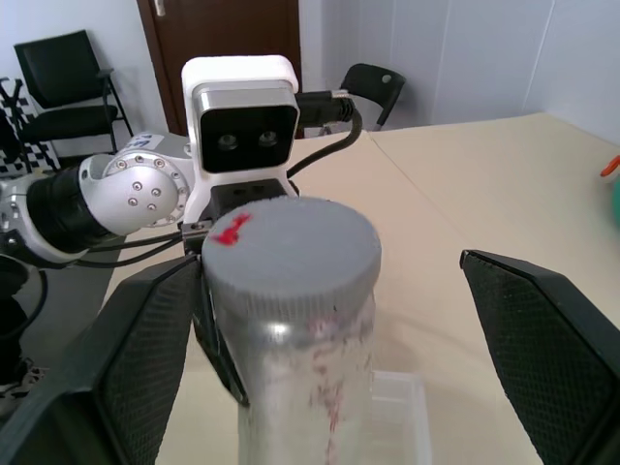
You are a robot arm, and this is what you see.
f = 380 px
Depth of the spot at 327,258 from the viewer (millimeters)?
Looks like 99 millimeters.
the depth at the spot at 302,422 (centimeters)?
Roughly 11 centimeters.
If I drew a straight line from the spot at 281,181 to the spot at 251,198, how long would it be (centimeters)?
~2 centimeters
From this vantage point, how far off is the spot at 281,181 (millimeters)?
It's roughly 195 millimeters from the lens.
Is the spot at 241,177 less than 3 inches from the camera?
no
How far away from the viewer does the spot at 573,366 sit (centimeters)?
Somewhere near 6 centimeters.
